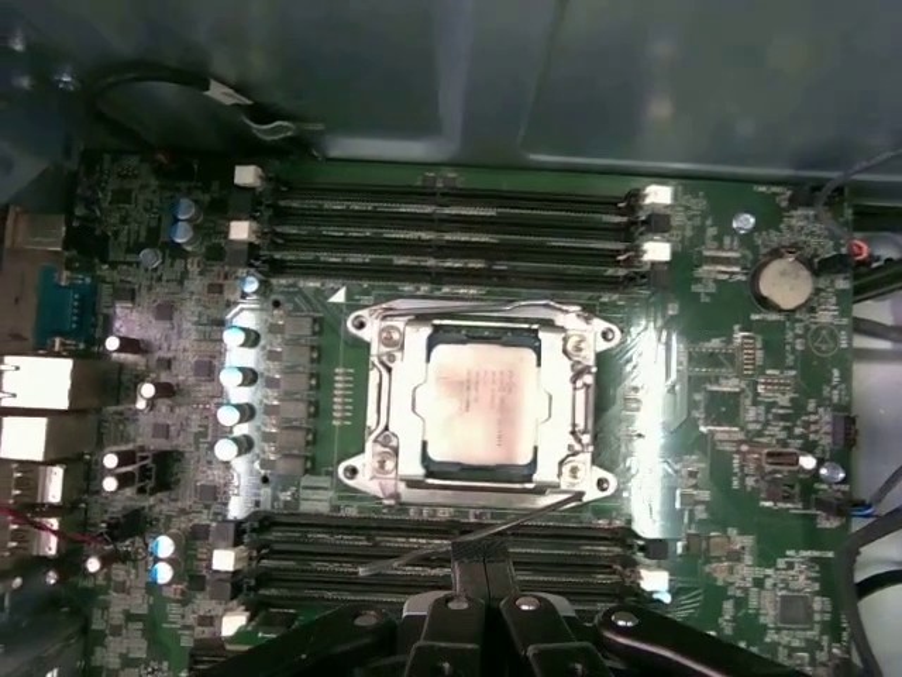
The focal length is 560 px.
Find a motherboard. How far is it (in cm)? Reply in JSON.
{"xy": [377, 360], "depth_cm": 20.7}
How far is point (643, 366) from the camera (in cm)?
21.2
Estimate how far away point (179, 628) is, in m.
0.205
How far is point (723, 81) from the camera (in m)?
0.152
